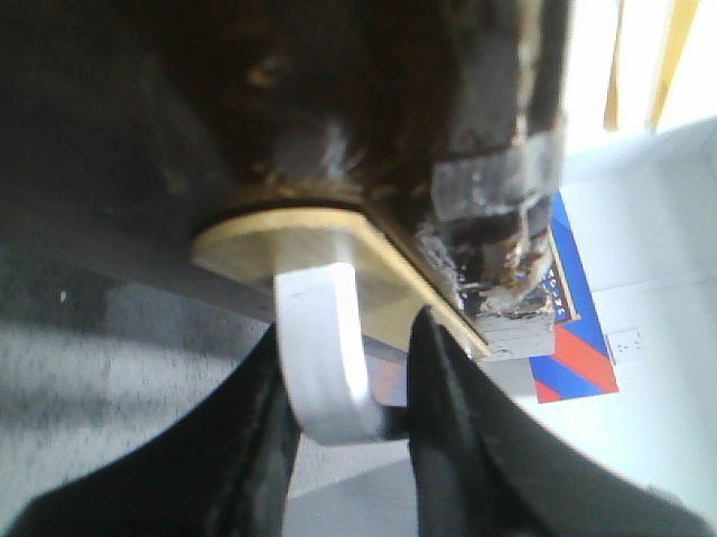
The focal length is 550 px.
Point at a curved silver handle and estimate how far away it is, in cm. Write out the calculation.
Pixel: (318, 337)
Edges: (301, 269), (356, 443)
Span in the image = sqrt((356 - 301)^2 + (443 - 269)^2) = 182 px
Real span: about 3.1 cm
Distance from the camera = focal length * real span / span in the image = 550 * 3.1 / 182 = 9.4 cm
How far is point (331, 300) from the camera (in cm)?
9.0
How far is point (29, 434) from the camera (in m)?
0.200
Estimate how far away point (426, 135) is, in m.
0.070
